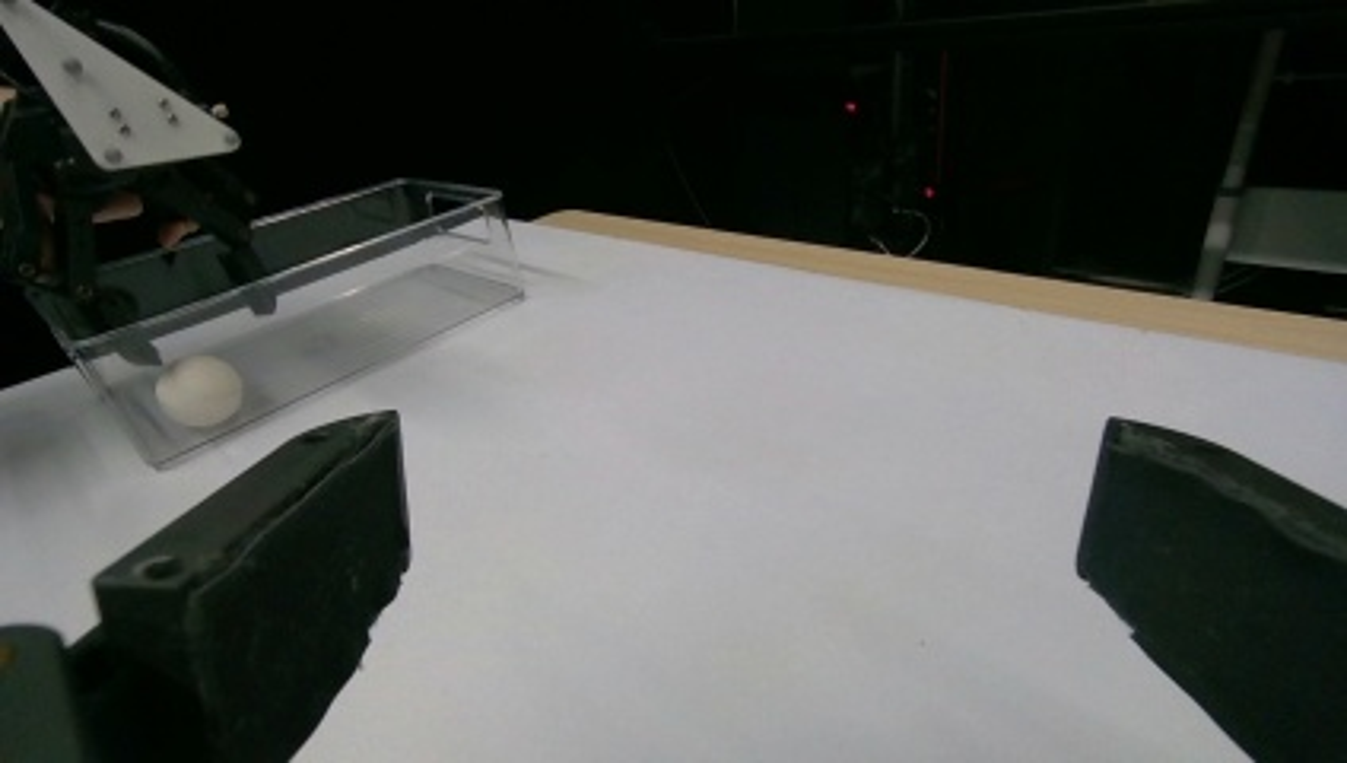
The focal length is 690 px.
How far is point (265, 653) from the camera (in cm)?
6.3
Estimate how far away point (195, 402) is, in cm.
37.8
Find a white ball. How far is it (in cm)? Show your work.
Position in the image: (198, 389)
Edge pixels: (200, 357), (200, 427)
Apparent size = 427 - 357 = 70 px
True size ~ 3.9 cm
Depth = focal length * true size / apparent size = 690 * 3.9 / 70 = 38.4 cm
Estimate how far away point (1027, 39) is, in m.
1.056
